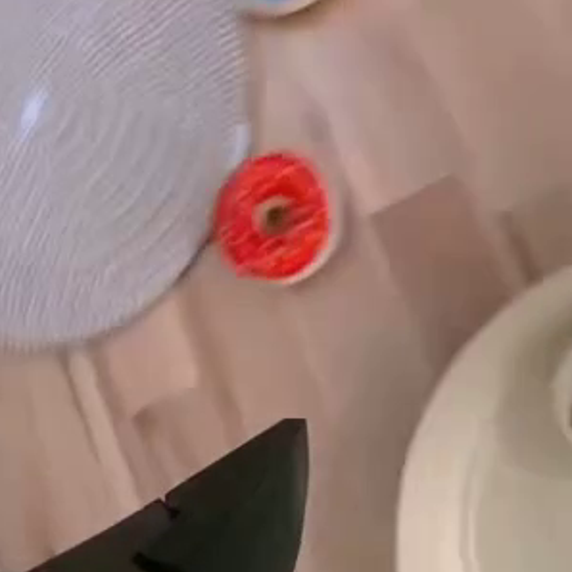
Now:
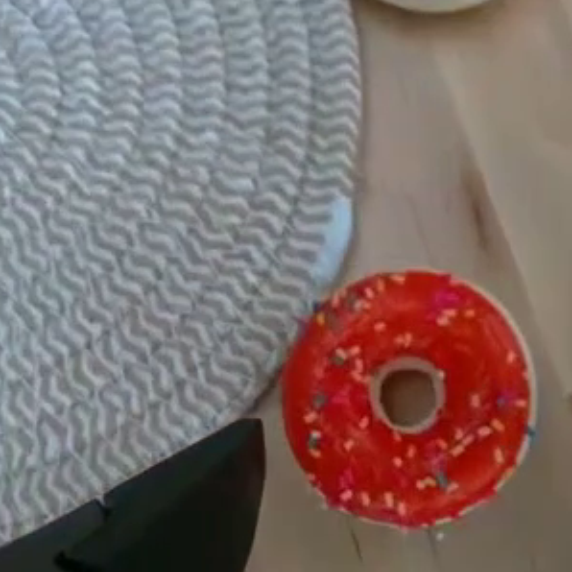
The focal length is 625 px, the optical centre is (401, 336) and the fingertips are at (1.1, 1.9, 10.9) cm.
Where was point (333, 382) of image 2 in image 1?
[235, 212]
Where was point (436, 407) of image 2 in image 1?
[291, 223]
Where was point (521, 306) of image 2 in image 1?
[341, 169]
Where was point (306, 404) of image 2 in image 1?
[220, 226]
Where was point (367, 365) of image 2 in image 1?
[252, 203]
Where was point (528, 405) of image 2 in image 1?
[328, 211]
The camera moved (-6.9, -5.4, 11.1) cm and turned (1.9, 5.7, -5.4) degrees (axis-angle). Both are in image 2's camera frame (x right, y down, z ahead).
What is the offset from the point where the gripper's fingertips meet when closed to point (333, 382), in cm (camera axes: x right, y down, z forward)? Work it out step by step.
Match in image 1: (235, 212)
Lens distortion: small
Without the rotation = (235, 212) rotated by (-1.9, -5.7, 5.4) degrees = (180, 212)
Parallax in y = 212 - 382 = -170 px
Pixels from centre = 212 - 336 = -124 px
Depth = (focal length × move down - pixels from centre × move ahead) / parallax = (625 × (-5.4) - (-124) × 11.1) / (-170) = (-3375 - (-1376.4)) / (-170) = -1998.6 / (-170) = 11.8 cm
Right of the camera = (x - centre x) × depth / focal length = (333 - 401) × 11.8 / 625 = -1.3 cm
Down from the camera = (y - centre y) × depth / focal length = (382 - 336) × 11.8 / 625 = 0.9 cm
Offset = (right, down, depth) - fingertips = (-1.3, 0.9, 11.8) - (1.1, 1.9, 10.9) = (-2.4, -1.0, 0.9) cm
Would the fingertips close on that exact spot? maybe
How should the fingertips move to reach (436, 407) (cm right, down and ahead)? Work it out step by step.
Match in image 1: (291, 223)
Lens distortion: small
Without the rotation = (291, 223) rotated by (-1.9, -5.7, 5.4) degrees = (237, 229)
Parallax in x = 237 - 436 = -199 px
Pixels from centre = 237 - 401 = -164 px
Depth = (focal length × move right - pixels from centre × move ahead) / parallax = (625 × (-6.9) - (-164) × 11.1) / (-199) = (-4312.5 - (-1820.4)) / (-199) = -2492.1 / (-199) = 12.5 cm
Right of the camera = (x - centre x) × depth / focal length = (436 - 401) × 12.5 / 625 = 0.7 cm
Down from the camera = (y - centre y) × depth / focal length = (407 - 336) × 12.5 / 625 = 1.4 cm
Offset = (right, down, depth) - fingertips = (0.7, 1.4, 12.5) - (1.1, 1.9, 10.9) = (-0.4, -0.5, 1.6) cm
Would the fingertips close on that exact spot? no
